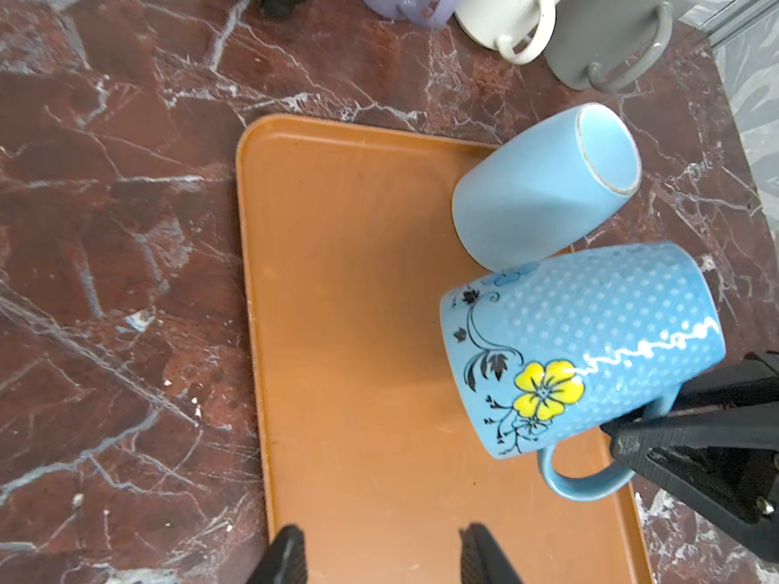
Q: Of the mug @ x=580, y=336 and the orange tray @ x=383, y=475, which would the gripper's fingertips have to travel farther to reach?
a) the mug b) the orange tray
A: b
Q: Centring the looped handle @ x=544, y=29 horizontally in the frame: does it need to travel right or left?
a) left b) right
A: a
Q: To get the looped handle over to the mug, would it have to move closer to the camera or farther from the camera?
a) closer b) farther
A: a
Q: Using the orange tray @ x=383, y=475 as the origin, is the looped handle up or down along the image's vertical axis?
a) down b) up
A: b
